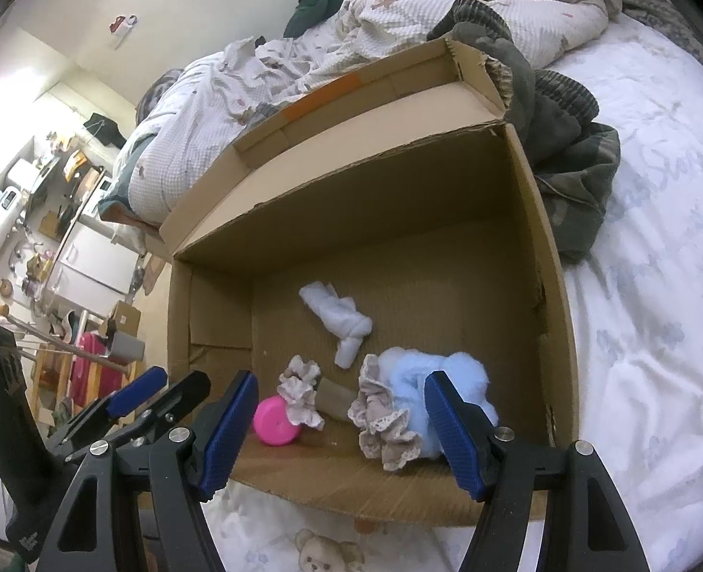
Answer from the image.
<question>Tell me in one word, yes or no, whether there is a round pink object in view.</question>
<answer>Yes</answer>
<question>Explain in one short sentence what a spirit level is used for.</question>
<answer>A spirit level is used to check whether a surface is perfectly horizontal or vertical.</answer>
<question>Which is further into the scene, the surface at (x=497, y=87) or the spot at (x=277, y=421)? Reply in plain English.</question>
<answer>Comparing the surface at (x=497, y=87) with the spot at (x=277, y=421), the object at greater depth is the spot at (x=277, y=421).</answer>
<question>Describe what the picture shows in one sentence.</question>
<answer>A black and blue gripper reaches toward an open cardboard box on a bed, with a fluffy light blue item, frilly fabric pieces, a knotted white cloth and a round pink object inside, and a cluttered room in the background.</answer>
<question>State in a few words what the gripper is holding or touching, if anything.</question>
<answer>Nothing that can be seen</answer>
